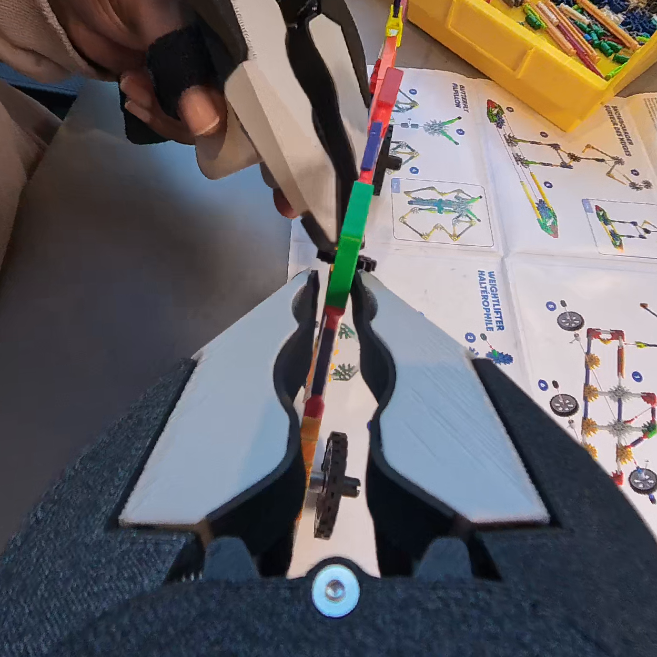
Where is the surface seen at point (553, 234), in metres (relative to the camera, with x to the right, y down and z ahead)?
(0.160, -0.068, 0.295)

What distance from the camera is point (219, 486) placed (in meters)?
0.069

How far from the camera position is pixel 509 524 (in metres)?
0.063

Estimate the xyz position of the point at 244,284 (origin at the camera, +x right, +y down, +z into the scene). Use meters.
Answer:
(-0.050, -0.028, 0.258)

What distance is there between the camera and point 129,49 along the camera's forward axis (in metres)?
0.194

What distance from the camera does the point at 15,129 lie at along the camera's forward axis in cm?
26.4

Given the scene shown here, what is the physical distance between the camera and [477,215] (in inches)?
11.68

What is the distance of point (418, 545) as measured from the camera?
2.89 inches

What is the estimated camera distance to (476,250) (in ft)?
0.932

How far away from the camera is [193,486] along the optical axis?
0.069 meters

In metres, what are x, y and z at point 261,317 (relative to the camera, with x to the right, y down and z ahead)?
(-0.017, -0.003, 0.110)

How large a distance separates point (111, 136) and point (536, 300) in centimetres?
30.9

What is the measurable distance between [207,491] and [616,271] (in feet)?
1.033

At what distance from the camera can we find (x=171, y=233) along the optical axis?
0.267m

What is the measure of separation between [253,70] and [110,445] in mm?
120
